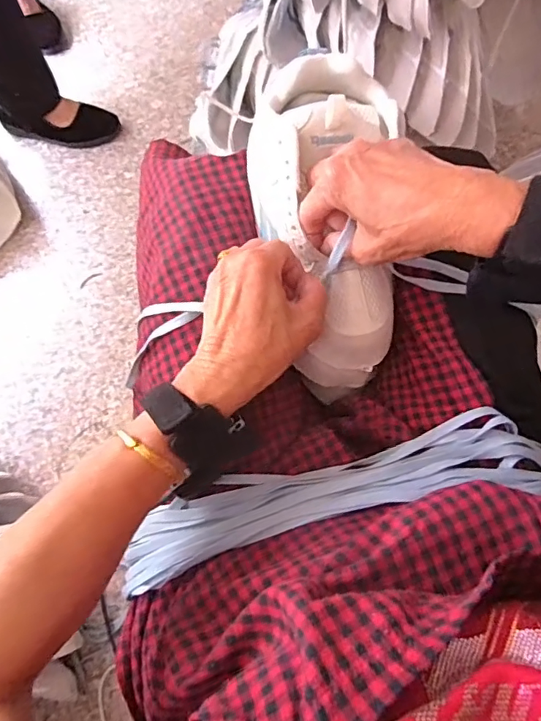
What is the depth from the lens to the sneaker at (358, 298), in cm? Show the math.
Edge pixels: (333, 53), (318, 397)
True size parallel to the image plane ≈ 27.1 cm
Size in pixels = √((333 - 318)² + (397 - 53)²) = 344 px
Focal length ≈ 490 px
Distance = focal length · true size / size in pixels = 490 · 27.1 / 344 = 38.6 cm
